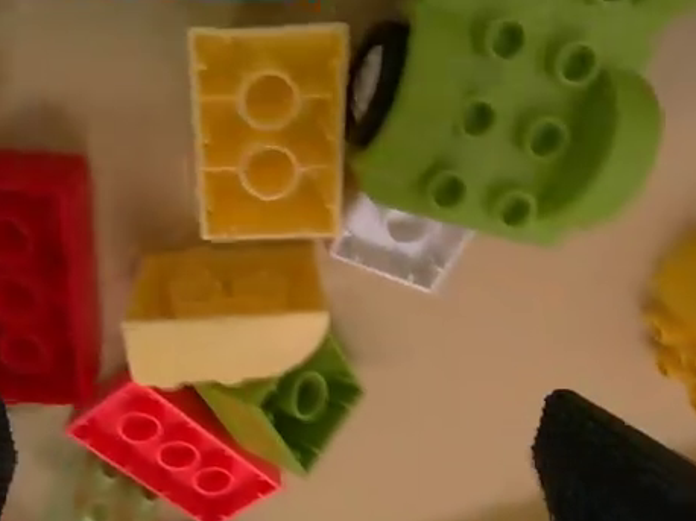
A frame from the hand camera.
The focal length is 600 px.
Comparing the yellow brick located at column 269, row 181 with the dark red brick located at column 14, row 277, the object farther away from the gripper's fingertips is the dark red brick.
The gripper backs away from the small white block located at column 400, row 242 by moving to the left.
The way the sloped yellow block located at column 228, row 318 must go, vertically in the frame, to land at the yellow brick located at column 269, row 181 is up.
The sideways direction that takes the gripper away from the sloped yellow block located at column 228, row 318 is right.
